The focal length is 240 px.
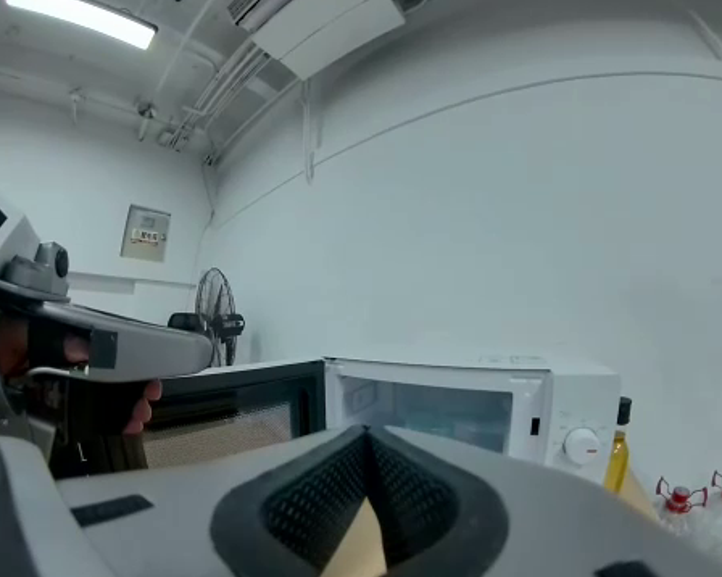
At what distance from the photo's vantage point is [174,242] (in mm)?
2293

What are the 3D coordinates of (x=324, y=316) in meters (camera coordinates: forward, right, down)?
(1.342, -0.203, 0.157)

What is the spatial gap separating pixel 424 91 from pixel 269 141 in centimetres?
150.9

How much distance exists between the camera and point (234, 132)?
2261 mm

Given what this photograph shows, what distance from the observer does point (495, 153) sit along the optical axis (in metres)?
0.895

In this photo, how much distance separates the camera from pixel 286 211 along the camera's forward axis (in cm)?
169.5

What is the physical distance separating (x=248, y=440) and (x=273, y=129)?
254.5cm

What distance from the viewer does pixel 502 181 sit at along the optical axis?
869mm

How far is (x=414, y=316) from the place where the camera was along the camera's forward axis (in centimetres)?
102.5

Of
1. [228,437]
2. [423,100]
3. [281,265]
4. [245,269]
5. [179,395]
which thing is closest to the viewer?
[179,395]

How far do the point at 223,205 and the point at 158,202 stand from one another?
2.367 feet

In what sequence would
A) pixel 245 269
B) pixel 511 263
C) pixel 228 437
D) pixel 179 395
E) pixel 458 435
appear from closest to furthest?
1. pixel 179 395
2. pixel 228 437
3. pixel 458 435
4. pixel 511 263
5. pixel 245 269

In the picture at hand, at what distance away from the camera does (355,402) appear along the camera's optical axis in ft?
1.621

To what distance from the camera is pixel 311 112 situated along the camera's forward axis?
1683 millimetres

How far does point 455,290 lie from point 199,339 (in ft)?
3.066

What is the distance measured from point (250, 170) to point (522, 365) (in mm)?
2605

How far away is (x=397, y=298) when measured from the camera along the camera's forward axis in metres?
1.089

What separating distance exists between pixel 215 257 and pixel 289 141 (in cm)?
138.8

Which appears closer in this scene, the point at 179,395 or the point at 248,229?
the point at 179,395

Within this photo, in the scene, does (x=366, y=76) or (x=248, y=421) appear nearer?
(x=248, y=421)

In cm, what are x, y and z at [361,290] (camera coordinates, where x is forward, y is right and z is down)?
(121.1, 0.4, 1.2)

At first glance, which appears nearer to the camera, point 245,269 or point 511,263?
point 511,263

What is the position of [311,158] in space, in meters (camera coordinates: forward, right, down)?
(1.599, -0.348, -0.912)
